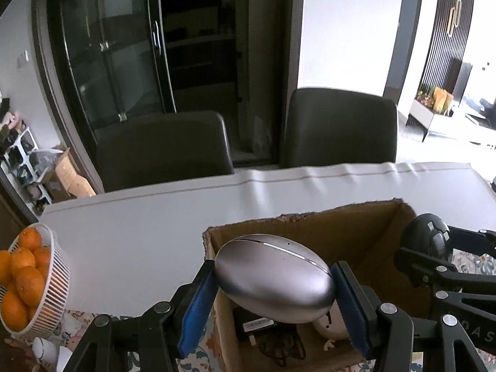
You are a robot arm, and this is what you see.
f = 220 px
Tell me the width of the silver egg-shaped case at (273, 282) in the real world. I need it in inches. 1.6
